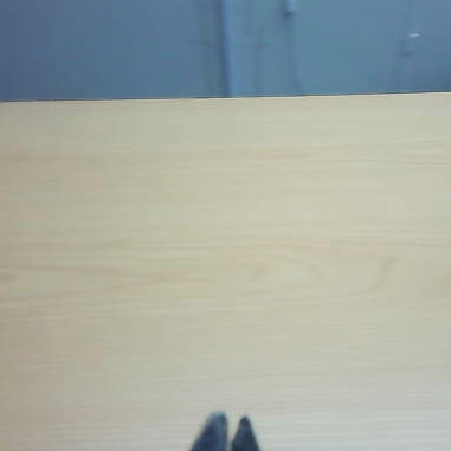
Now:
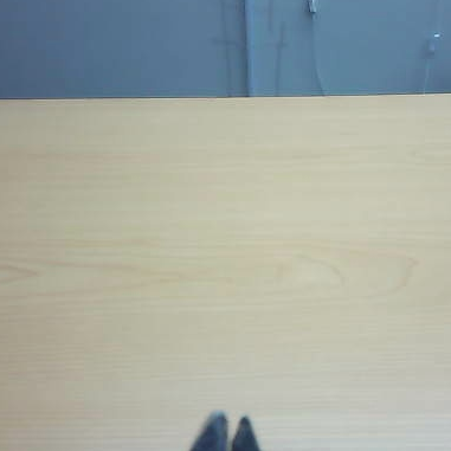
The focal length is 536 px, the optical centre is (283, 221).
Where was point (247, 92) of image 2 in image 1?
[227, 93]
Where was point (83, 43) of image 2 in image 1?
[59, 43]
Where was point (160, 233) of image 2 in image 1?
[141, 236]
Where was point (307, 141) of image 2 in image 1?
[286, 141]
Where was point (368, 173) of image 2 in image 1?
[347, 173]
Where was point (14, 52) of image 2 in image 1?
out of view
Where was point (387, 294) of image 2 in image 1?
[367, 292]
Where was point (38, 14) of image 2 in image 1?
[12, 14]
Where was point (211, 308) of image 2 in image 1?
[193, 309]
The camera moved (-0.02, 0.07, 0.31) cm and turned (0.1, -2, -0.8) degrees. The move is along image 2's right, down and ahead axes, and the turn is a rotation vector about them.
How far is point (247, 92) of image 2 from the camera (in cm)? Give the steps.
In image 1: (227, 93)
Lens distortion: small
Corrected for the turn = (227, 93) rotated by (-0.1, 2, 0.8) degrees = (248, 94)
Shift in y = 94 − 92 = 2 px, too small to triangulate
Estimated depth ≈ 190.0 cm
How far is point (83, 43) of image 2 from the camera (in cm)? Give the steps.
In image 1: (59, 43)
Lens distortion: small
Corrected for the turn = (59, 43) rotated by (-0.1, 2, 0.8) degrees = (83, 44)
Shift in y = 44 − 43 = 1 px, too small to triangulate
Estimated depth ≈ 179.0 cm
